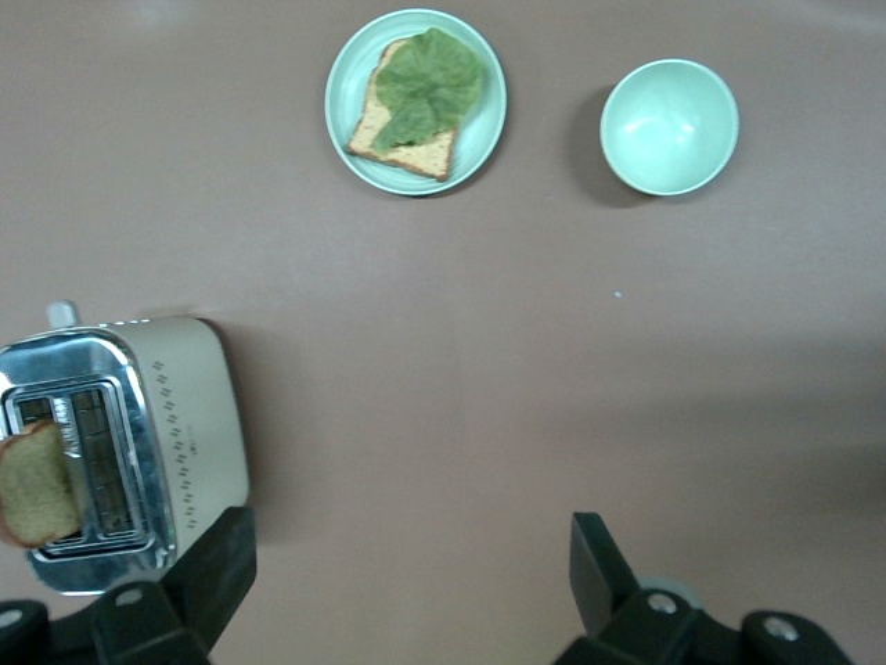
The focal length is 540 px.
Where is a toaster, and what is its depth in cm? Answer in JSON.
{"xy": [136, 394], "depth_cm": 48.3}
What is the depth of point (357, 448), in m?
0.656
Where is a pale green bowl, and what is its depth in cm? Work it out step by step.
Pixel: (669, 123)
Edges: (601, 127), (738, 127)
Size in the image = 738 - 601 = 137 px
Actual size ~ 13.7 cm
Distance = focal length * actual size / size in the image = 540 * 13.7 / 137 = 54.0 cm
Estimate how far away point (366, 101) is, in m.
0.596
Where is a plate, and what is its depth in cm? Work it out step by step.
Pixel: (357, 58)
Edges: (326, 103), (505, 103)
Size in the image = 505 - 326 = 179 px
Actual size ~ 20.1 cm
Distance = focal length * actual size / size in the image = 540 * 20.1 / 179 = 60.6 cm
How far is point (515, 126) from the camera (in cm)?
60.6
